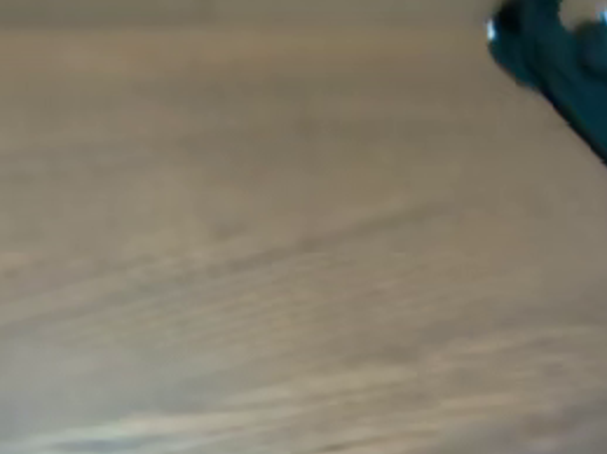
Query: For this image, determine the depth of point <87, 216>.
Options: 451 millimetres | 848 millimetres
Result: 451 millimetres
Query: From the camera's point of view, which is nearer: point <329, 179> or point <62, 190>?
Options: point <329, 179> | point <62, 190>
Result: point <62, 190>
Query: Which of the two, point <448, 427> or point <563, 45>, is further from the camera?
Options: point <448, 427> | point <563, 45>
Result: point <563, 45>
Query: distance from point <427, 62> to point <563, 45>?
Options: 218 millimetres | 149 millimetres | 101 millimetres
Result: 149 millimetres
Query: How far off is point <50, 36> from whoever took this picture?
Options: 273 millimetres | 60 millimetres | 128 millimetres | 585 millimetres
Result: 585 millimetres
